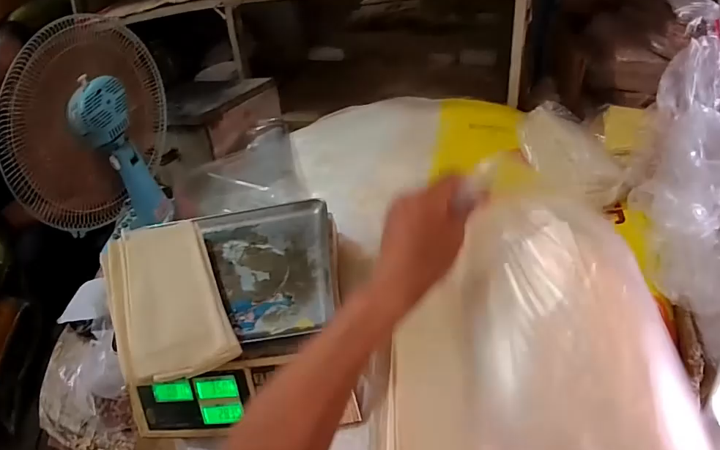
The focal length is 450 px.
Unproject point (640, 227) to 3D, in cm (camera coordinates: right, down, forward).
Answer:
(43.5, 0.6, 60.9)

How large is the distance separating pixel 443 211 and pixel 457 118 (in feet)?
2.224

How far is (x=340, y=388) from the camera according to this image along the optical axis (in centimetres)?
31.3

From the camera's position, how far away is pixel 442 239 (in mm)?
331

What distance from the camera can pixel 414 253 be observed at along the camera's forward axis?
322 mm

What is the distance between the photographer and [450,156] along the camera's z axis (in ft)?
2.870

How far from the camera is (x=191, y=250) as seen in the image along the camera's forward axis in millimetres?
610

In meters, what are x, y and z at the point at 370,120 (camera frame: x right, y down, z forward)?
(0.017, -0.227, 0.986)

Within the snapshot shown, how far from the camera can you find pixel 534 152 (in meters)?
0.839

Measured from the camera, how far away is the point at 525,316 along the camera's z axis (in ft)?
0.914

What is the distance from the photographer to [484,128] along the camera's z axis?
36.30 inches

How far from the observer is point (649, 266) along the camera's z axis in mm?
566

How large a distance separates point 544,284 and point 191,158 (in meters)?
0.930

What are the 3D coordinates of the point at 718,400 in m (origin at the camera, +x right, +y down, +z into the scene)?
(0.532, 0.294, 0.503)
